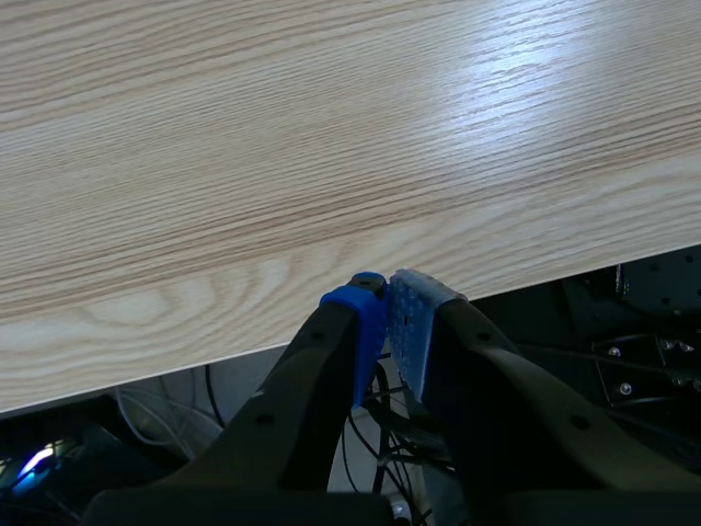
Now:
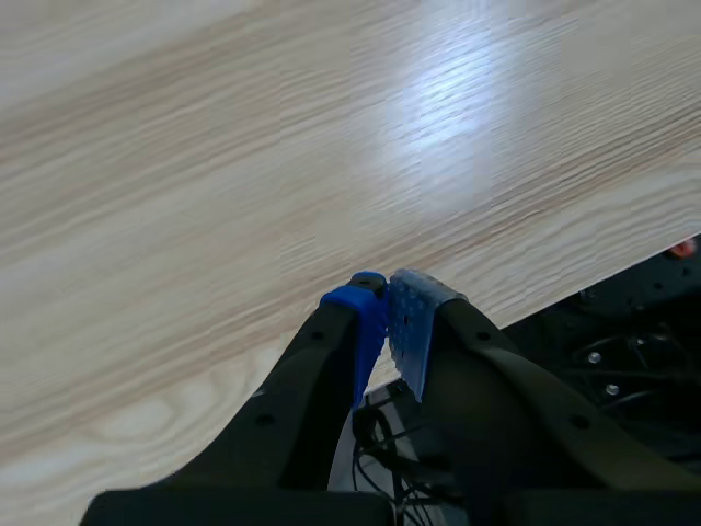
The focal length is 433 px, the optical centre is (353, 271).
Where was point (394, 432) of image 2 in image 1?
[391, 386]
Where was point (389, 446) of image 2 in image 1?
[383, 399]
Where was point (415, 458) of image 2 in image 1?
[407, 416]
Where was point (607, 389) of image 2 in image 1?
[620, 388]
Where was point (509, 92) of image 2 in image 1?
[597, 25]
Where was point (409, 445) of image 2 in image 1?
[402, 403]
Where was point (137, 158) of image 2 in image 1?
[172, 35]
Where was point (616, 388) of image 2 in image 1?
[629, 388]
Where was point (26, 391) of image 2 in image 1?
[27, 258]
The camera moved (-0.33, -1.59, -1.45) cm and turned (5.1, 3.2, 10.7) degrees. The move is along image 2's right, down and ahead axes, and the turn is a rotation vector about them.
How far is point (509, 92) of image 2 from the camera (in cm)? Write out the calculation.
Match in image 1: (597, 25)
Lens distortion: small
Without the rotation = (597, 25) rotated by (-5.1, -3.2, -10.7) degrees = (513, 44)
Parallax in y = 44 - 92 = -48 px
Pixels from centre = 44 - 271 = -227 px
Depth = (focal length * move down - pixels from centre * move ahead) / parallax = (433 * (-1.59) - (-227) * (-1.45)) / (-48) = (-688.47 - 329.15) / (-48) = -1017.62 / (-48) = 21.2 cm
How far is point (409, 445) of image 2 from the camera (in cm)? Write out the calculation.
Match in image 1: (402, 403)
Lens distortion: small
Without the rotation = (402, 403) rotated by (-5.1, -3.2, -10.7) degrees = (407, 436)
Parallax in y = 436 - 445 = -9 px, too small to triangulate
Estimated depth ≈ 40.4 cm
